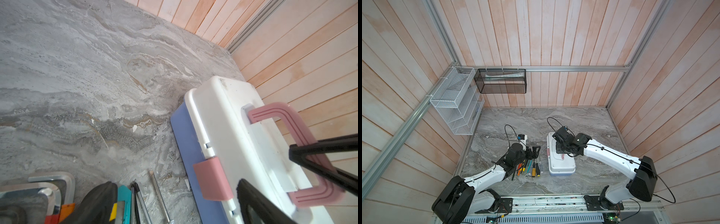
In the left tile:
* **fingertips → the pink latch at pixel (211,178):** 0.100 m
